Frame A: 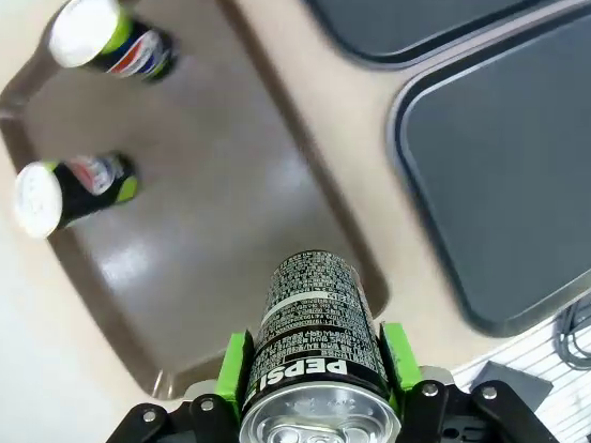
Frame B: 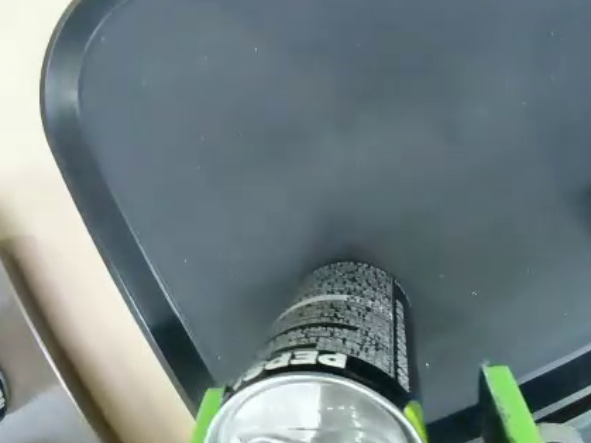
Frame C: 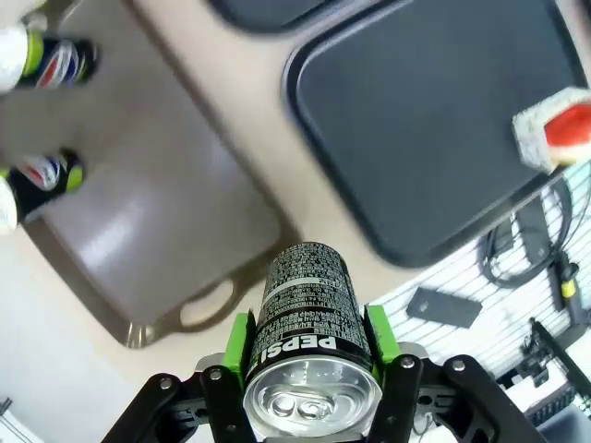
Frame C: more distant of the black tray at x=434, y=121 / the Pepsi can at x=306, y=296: the black tray
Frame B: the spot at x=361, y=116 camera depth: 20 cm
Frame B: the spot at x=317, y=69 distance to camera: 20 cm
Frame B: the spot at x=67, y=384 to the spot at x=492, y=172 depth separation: 4 cm
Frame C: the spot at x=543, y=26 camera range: 25 cm
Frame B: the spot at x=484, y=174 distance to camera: 20 cm
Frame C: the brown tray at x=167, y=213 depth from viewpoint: 33 cm
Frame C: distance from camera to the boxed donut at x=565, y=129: 24 cm
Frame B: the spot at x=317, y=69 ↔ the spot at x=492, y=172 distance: 8 cm
